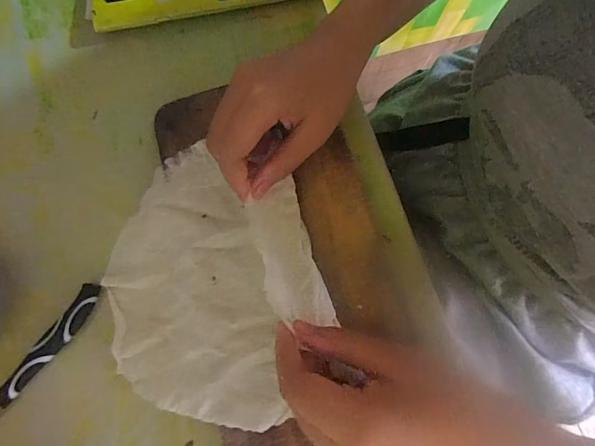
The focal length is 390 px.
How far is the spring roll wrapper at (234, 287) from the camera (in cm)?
26.4
